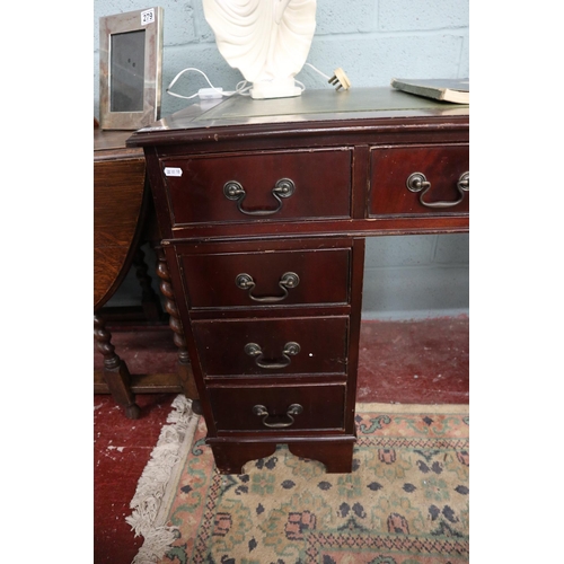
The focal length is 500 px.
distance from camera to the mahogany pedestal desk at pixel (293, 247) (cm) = 94.0
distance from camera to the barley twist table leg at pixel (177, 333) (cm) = 129.1
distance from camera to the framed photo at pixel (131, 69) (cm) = 122.1
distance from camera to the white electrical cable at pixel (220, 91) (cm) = 121.7
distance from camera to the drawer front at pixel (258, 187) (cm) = 89.5
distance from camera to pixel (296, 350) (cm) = 103.1
